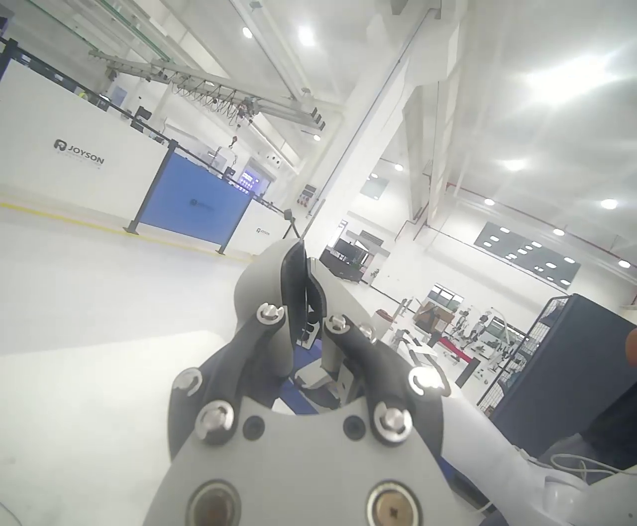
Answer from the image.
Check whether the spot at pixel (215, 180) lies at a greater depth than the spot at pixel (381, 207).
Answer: No
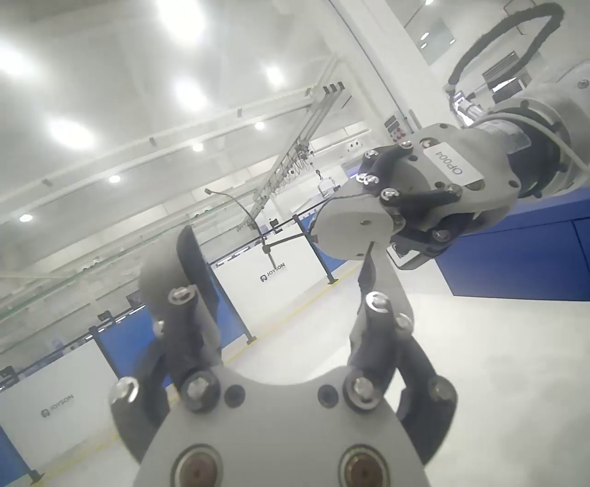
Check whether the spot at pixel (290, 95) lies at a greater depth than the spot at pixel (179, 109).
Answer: Yes
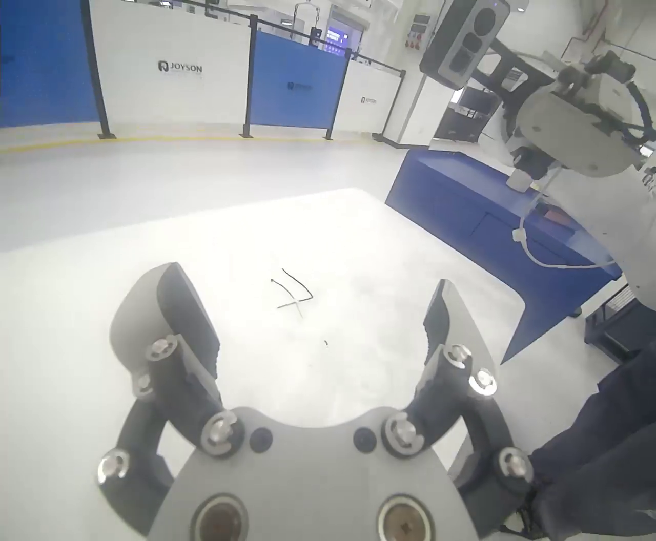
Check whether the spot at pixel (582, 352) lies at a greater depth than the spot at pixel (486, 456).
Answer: Yes
